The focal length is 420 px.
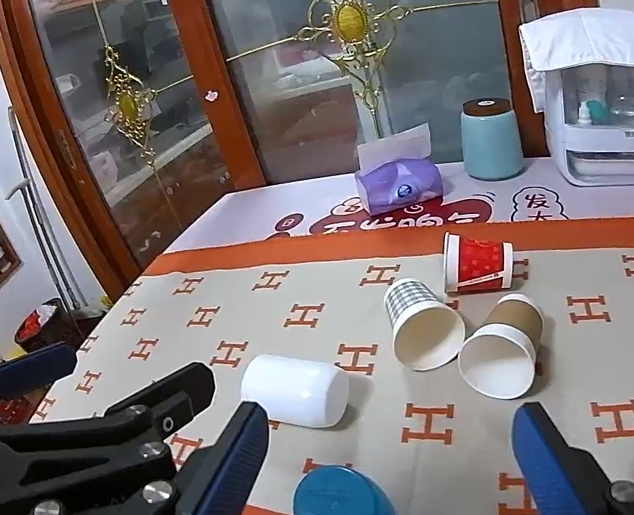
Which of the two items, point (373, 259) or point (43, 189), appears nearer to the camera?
point (373, 259)

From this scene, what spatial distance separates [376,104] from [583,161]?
447 millimetres

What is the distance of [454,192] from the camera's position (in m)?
0.698

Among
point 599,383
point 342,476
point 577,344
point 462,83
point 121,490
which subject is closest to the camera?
point 121,490

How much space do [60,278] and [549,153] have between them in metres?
1.699

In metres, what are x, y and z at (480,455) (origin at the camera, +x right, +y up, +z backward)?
(0.132, -0.164, -0.297)

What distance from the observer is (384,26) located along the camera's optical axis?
0.742 meters

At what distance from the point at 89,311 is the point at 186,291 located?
116.4 cm

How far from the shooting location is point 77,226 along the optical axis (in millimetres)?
1344

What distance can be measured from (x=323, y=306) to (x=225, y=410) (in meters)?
0.184

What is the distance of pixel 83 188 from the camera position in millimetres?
1300

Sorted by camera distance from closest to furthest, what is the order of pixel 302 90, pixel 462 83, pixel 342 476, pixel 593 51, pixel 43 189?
pixel 342 476 < pixel 593 51 < pixel 462 83 < pixel 302 90 < pixel 43 189

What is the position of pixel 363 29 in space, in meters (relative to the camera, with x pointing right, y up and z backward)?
(0.076, 0.467, -0.756)

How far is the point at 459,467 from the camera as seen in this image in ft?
0.972

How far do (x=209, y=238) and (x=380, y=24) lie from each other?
21.92 inches

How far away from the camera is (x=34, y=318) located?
1.342 meters

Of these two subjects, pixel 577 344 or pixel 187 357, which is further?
pixel 187 357

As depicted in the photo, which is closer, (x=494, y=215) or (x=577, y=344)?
(x=577, y=344)

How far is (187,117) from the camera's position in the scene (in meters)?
1.076

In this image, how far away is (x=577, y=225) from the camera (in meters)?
0.509

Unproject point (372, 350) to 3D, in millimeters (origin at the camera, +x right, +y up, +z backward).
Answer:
(59, -102, -444)

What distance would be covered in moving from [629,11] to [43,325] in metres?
1.838

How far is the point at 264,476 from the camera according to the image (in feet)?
1.144
